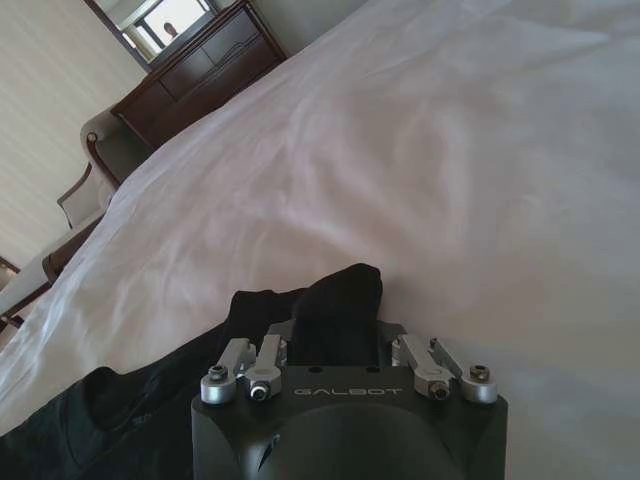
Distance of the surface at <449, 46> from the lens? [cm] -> 39.4 centimeters
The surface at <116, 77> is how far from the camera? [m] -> 2.887 meters
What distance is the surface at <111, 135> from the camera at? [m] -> 2.552 meters
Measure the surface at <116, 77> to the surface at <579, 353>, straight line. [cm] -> 341.5 centimeters
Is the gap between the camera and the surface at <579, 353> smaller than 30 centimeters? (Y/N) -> Y
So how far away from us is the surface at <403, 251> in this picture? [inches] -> 9.1 inches
